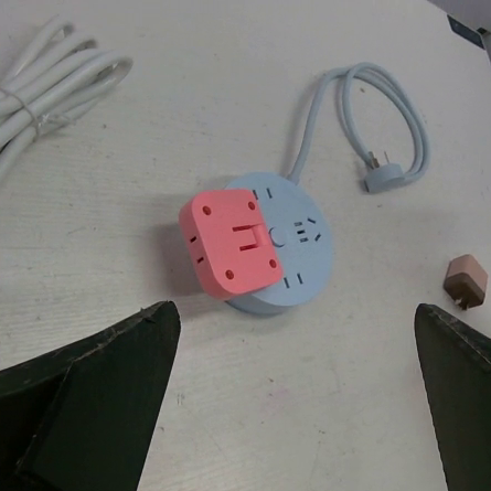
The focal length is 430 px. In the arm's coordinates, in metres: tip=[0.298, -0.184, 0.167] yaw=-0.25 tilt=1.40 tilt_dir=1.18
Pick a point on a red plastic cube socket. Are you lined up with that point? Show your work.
Red plastic cube socket: at (224, 230)
Where the gripper would land if it went straight down: (143, 378)
Error right in the picture ~ 0.015 m
Error up in the picture ~ 0.080 m
Picture right, in the arm's axes = (cos(yaw), sin(yaw)) = (cos(-0.25), sin(-0.25)) = (0.969, -0.247)
Picture up, in the arm's axes = (-sin(yaw), cos(yaw)) = (0.247, 0.969)
Move = error right * picture right + error up * picture up = 0.015 * (0.969, -0.247) + 0.080 * (0.247, 0.969) = (0.034, 0.074) m
Target = tip + move = (0.298, -0.184) + (0.034, 0.074) = (0.332, -0.110) m
Distance to move = sqrt(0.034**2 + 0.074**2) = 0.081 m
Lined up (within 0.02 m)? 0.081 >= 0.02, so no
